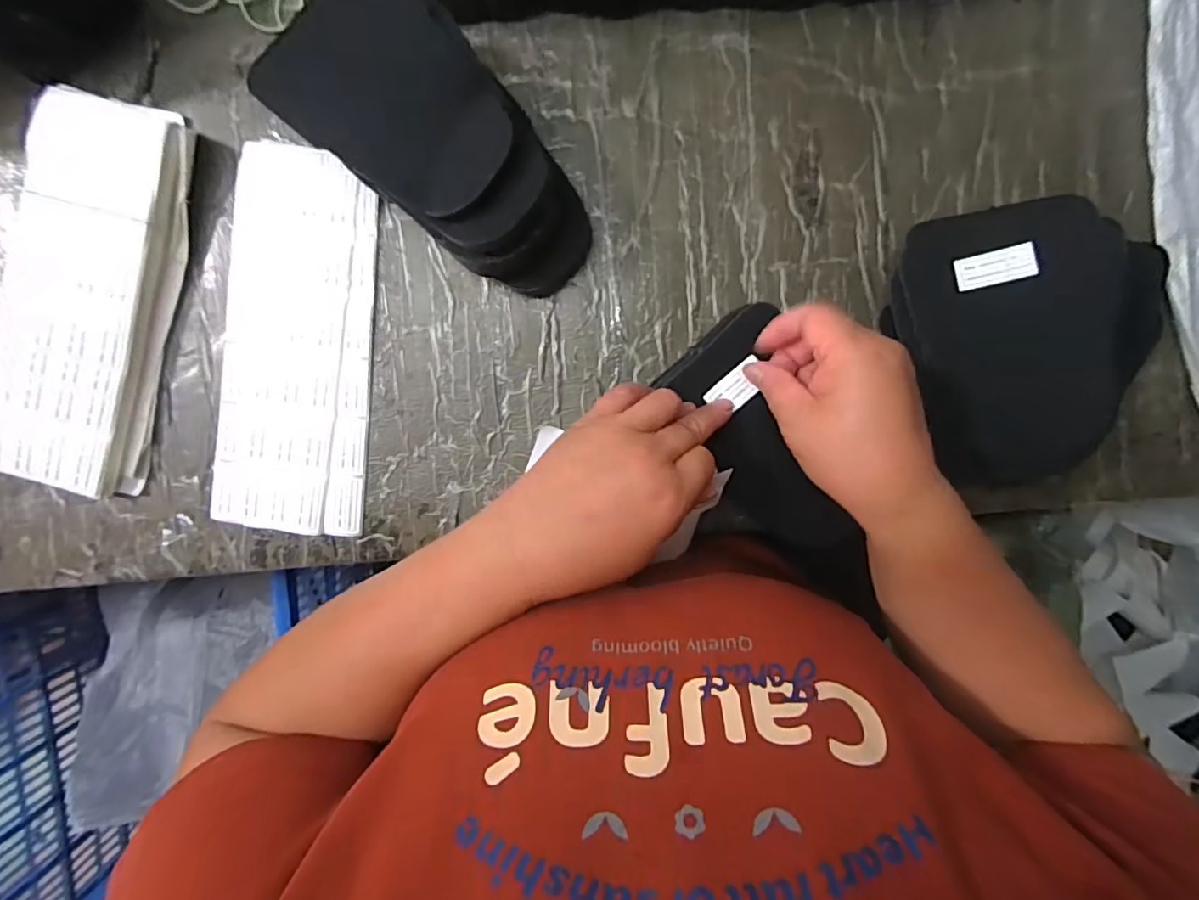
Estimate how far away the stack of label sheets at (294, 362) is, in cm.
39.2
